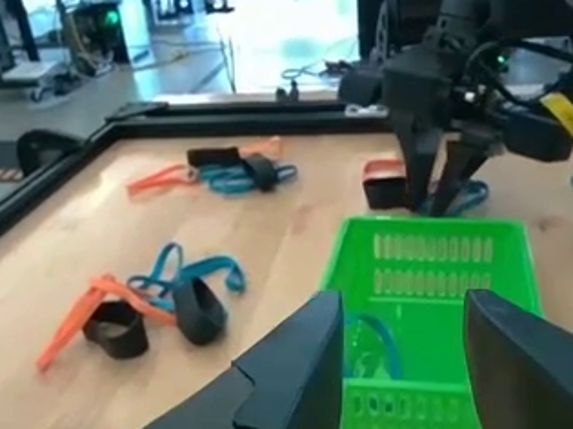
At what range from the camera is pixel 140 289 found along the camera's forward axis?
1.355 feet

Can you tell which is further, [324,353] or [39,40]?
[39,40]

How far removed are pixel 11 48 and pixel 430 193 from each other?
4456 mm

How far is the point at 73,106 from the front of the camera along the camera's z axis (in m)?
3.702

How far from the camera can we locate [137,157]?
68.4cm

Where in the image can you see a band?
(366, 344)

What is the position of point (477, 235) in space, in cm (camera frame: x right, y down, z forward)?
(12.0, 1.3, 36.0)

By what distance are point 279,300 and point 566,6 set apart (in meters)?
0.264

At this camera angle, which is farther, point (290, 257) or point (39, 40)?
point (39, 40)

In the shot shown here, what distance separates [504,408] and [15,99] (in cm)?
442.8

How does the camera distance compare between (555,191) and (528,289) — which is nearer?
(528,289)

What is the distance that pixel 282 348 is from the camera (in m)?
0.080

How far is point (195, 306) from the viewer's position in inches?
14.81

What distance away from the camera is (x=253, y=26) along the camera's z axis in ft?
14.501

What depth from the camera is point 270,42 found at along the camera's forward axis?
424.1 cm

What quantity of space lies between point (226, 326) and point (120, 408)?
0.083 metres

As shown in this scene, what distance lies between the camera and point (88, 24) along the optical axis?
170.98 inches

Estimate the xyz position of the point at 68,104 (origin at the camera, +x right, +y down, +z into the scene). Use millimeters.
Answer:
(-1311, -666, 3753)
